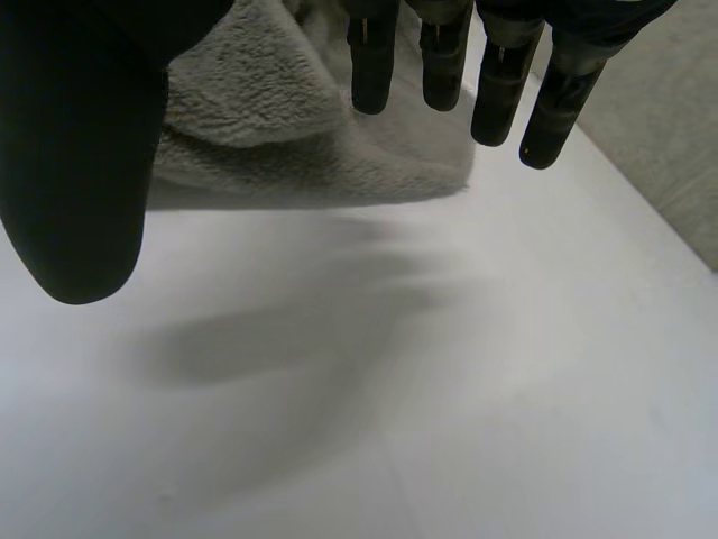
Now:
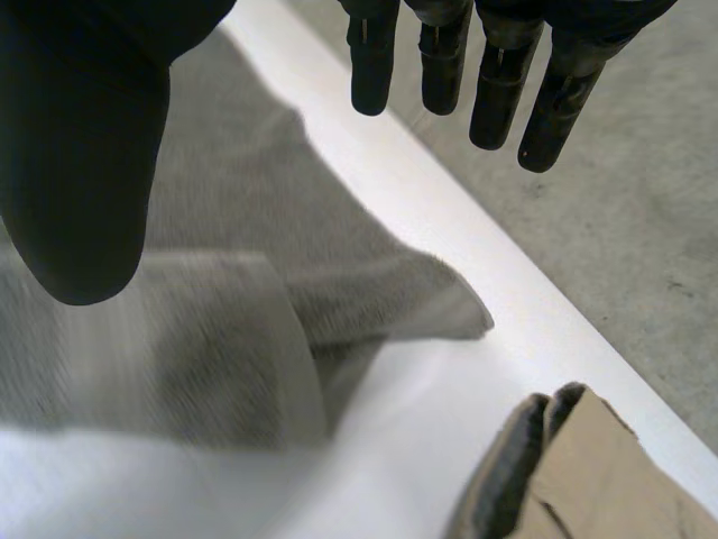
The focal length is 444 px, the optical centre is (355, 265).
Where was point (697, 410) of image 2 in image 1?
out of view
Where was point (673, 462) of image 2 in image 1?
out of view
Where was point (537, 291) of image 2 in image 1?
out of view
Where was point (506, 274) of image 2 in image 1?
out of view
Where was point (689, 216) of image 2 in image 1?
out of view
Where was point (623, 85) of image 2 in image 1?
out of view
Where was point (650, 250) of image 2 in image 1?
out of view
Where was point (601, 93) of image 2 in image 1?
out of view
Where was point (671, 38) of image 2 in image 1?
out of view
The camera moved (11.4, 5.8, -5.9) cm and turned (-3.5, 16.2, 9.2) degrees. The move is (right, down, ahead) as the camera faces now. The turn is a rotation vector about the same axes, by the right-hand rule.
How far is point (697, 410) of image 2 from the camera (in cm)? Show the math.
In image 1: out of view, so can't triangulate
Depth ≈ 54.1 cm
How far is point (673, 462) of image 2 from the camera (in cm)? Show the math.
In image 1: out of view, so can't triangulate
Depth ≈ 45.8 cm
